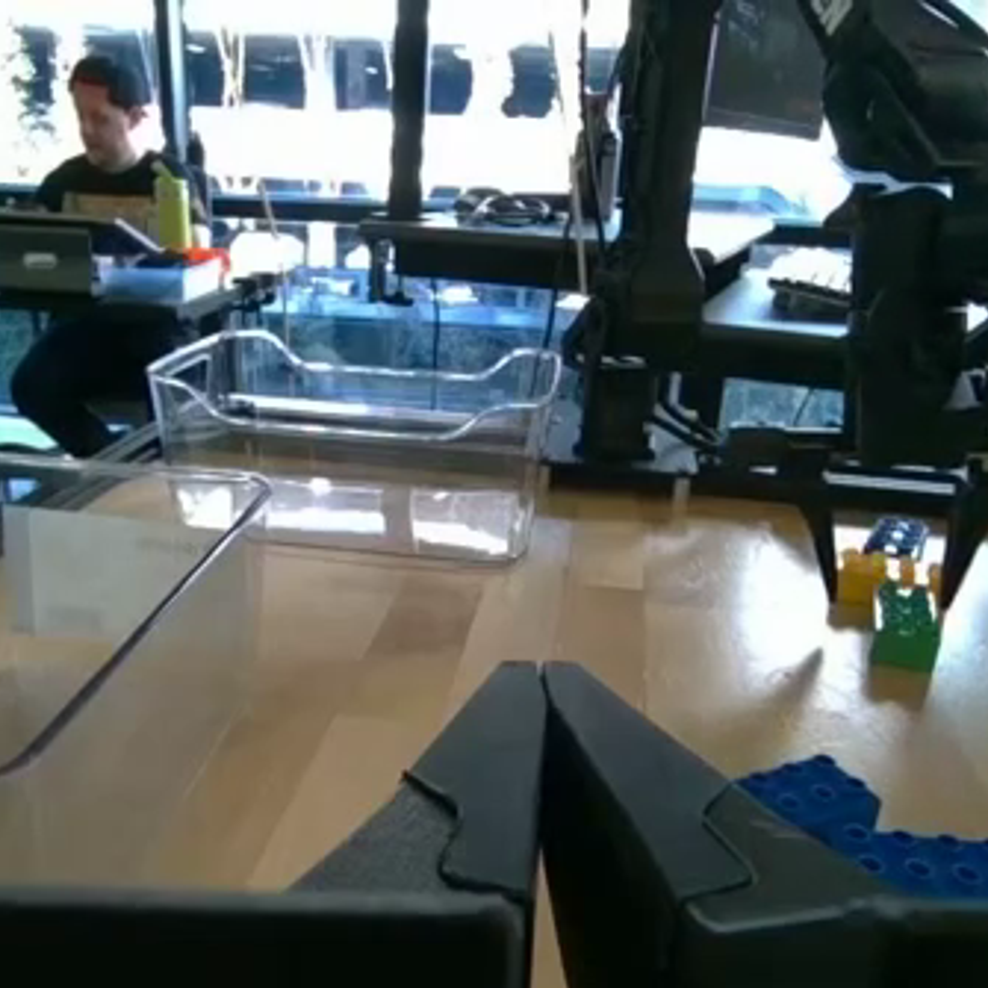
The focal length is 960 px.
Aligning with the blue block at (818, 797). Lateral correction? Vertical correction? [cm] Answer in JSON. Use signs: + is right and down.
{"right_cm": 13.0, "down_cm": 16.2}
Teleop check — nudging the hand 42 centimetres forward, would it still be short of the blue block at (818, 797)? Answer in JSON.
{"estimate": false}
